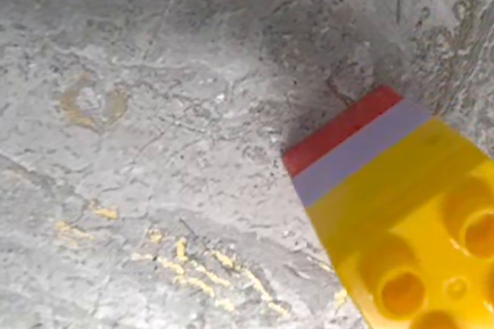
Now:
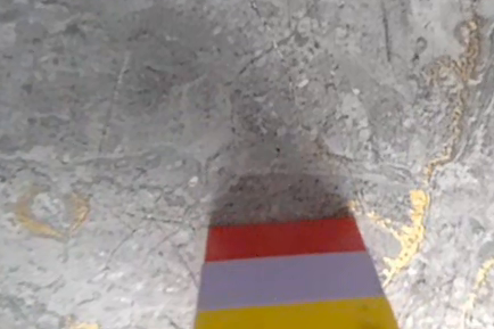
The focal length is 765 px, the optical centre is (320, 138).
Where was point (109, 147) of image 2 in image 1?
[153, 56]
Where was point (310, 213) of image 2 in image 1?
[313, 141]
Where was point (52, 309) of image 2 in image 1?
[79, 192]
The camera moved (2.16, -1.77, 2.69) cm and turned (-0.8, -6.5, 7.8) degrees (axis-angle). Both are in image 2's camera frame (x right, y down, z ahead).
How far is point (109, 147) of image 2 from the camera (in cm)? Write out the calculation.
In image 1: (153, 56)
Lens distortion: small, but non-square pixels can throw off triangulation
Estimated depth ≈ 15.3 cm
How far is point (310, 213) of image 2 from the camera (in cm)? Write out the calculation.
In image 1: (313, 141)
Lens distortion: small
With the camera's turn undone = (313, 141) rotated by (0.8, 6.5, -7.8) degrees = (400, 125)
Parallax in x = 400 − 310 = 90 px
Pixels from centre = 400 − 320 = 80 px
Depth = (focal length × move right − pixels from centre × move ahead) ÷ parallax = (765 × 2.16 − 80 × 2.69) ÷ 90 = (1652.4 − 215.2) ÷ 90 = 1437.2 ÷ 90 = 16.0 cm
